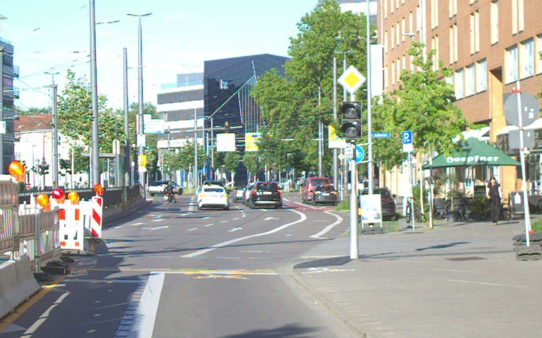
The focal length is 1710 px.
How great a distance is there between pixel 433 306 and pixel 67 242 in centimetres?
1199

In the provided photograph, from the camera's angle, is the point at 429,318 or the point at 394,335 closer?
the point at 394,335

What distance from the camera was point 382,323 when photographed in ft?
58.1

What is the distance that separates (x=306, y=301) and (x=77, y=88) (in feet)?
163

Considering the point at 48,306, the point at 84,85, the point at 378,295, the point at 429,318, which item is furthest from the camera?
the point at 84,85

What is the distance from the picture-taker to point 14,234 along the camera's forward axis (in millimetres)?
20620

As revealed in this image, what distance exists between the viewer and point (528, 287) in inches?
865

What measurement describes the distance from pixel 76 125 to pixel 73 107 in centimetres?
76

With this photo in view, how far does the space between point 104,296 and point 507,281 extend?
5.46 meters

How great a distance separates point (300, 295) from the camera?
23.3m

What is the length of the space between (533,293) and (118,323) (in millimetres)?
5653

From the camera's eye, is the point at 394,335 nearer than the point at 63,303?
Yes

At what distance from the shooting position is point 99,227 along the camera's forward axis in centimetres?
3586

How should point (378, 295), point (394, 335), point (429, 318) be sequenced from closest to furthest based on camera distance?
point (394, 335)
point (429, 318)
point (378, 295)

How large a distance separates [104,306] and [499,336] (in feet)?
19.8

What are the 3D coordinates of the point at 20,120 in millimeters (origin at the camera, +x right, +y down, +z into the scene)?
(-6358, -1247, 43174)

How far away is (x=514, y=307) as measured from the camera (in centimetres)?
1890

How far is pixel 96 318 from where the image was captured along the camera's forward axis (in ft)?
61.8

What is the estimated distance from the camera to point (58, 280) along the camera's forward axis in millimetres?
25040

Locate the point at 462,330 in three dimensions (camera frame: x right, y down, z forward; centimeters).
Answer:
(186, 156, 1669)

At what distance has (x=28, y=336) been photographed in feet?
54.7

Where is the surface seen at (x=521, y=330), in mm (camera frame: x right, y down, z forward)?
(2390, 1538, 16374)

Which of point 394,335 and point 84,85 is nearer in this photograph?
point 394,335
